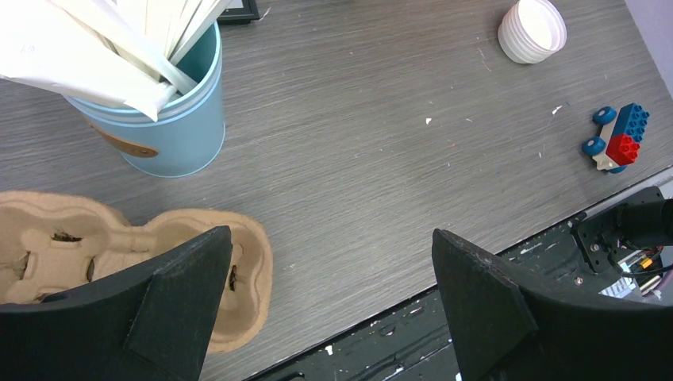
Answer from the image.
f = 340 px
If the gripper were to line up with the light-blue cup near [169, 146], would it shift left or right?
left
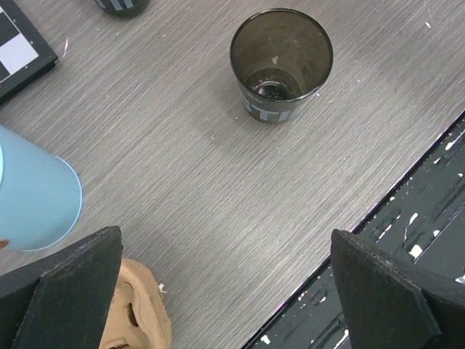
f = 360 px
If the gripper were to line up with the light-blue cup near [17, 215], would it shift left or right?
left
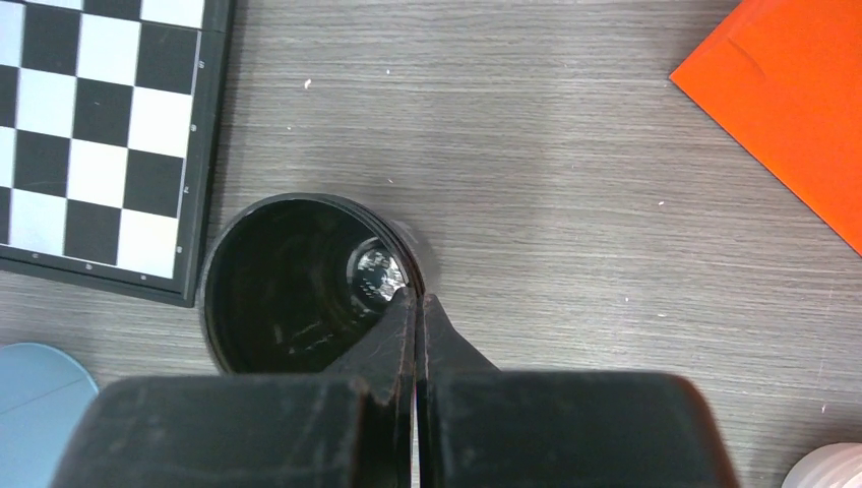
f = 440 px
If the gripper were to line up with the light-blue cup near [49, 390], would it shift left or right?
left
